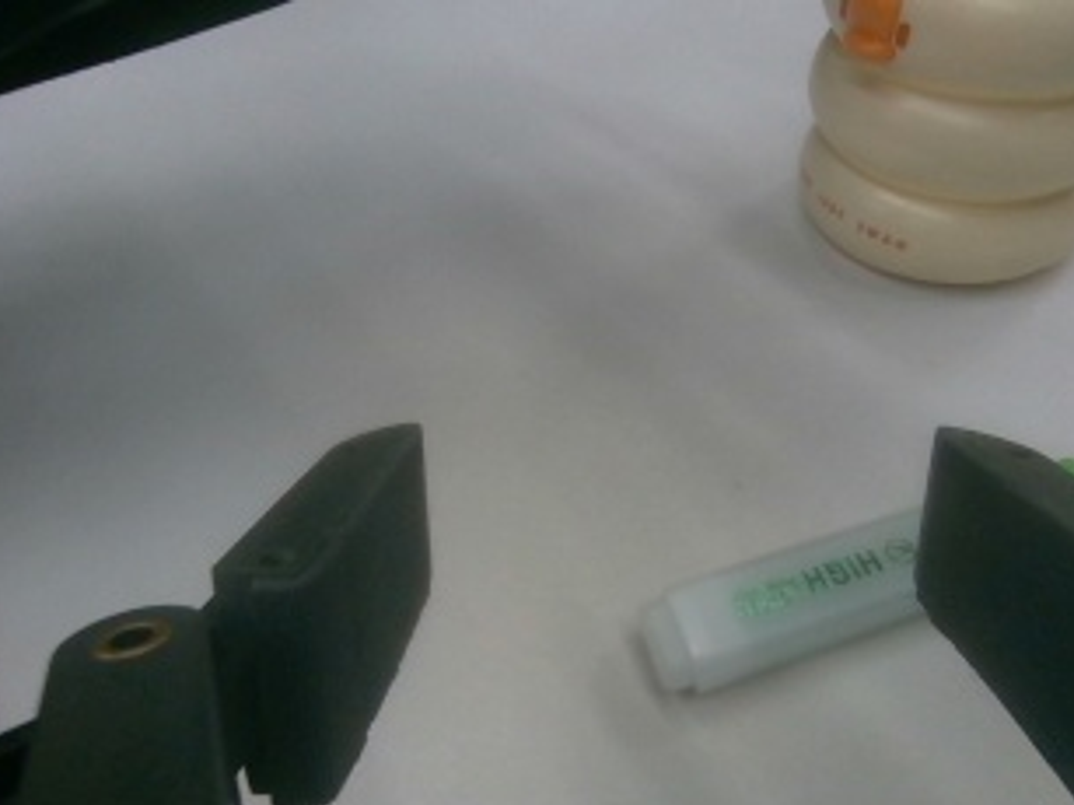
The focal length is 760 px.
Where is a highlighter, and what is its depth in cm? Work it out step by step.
Position in the image: (792, 593)
Edges: (774, 555), (808, 655)
Size in the image = sqrt((808 - 774)**2 + (655 - 555)**2) = 106 px
Real size ~ 2.3 cm
Distance from the camera = focal length * real size / size in the image = 760 * 2.3 / 106 = 16.5 cm
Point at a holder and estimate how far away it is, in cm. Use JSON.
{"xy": [981, 159], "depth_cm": 21.3}
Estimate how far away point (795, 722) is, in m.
0.170
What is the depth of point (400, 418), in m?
0.239
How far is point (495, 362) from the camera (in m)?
0.251
